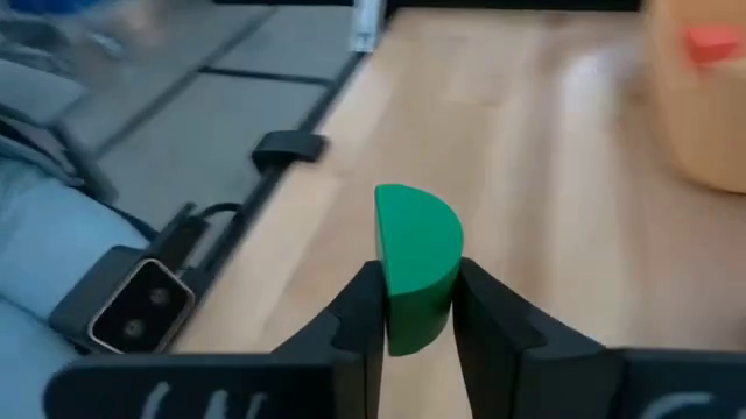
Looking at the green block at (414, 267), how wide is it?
17 mm
